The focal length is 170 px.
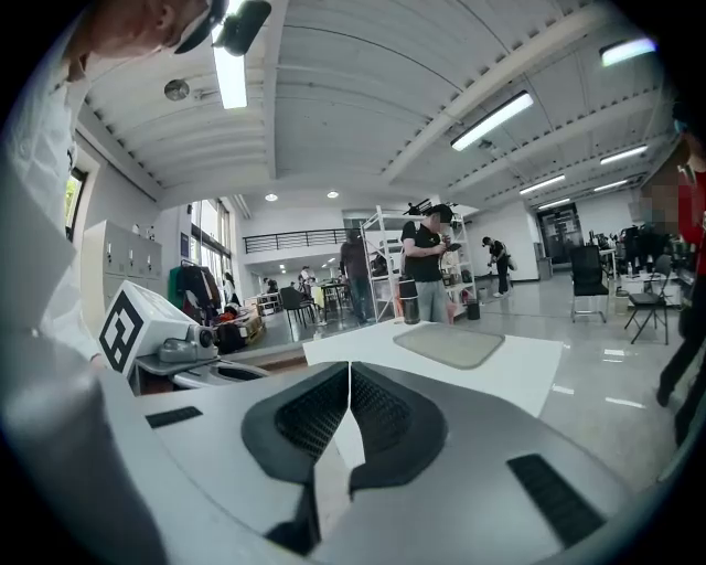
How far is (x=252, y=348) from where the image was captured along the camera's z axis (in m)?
2.241

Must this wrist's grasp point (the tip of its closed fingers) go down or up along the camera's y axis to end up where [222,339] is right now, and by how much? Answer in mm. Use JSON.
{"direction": "down", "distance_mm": 787}

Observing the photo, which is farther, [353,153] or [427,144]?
[353,153]

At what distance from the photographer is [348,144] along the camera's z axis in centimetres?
202.4

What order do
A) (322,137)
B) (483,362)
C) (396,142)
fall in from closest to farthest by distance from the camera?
1. (483,362)
2. (322,137)
3. (396,142)

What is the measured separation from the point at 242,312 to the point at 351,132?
11.572 feet

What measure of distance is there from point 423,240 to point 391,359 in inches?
48.48

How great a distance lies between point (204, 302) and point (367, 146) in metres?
3.705

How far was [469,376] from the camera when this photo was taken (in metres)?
0.326

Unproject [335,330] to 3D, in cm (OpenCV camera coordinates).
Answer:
(-28.0, 84.5, 277.2)

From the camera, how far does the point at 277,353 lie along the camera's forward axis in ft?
7.145

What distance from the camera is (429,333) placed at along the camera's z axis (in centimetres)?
63.8

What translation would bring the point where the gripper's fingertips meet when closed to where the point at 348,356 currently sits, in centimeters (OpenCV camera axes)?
(-0.9, 23.3, 49.0)

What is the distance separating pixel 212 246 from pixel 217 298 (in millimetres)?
2830

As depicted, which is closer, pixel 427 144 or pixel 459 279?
pixel 427 144

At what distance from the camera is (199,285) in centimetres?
227.8

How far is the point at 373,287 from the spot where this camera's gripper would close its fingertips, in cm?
273.0

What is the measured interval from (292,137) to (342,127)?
0.651 m

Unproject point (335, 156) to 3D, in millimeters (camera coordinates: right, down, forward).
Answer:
(-257, -1953, 2255)

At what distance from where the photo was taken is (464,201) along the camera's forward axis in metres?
4.029

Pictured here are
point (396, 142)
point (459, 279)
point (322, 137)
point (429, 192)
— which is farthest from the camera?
point (429, 192)

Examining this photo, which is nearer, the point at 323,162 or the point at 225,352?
the point at 225,352

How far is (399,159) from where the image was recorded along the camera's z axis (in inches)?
93.24

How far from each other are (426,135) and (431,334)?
2606 mm

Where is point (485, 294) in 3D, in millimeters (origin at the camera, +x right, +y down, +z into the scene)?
(3481, 343, 3678)

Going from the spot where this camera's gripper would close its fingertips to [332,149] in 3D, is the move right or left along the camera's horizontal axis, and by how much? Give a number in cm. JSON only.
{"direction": "left", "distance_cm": 28.5}

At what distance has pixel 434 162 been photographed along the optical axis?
2.615 meters
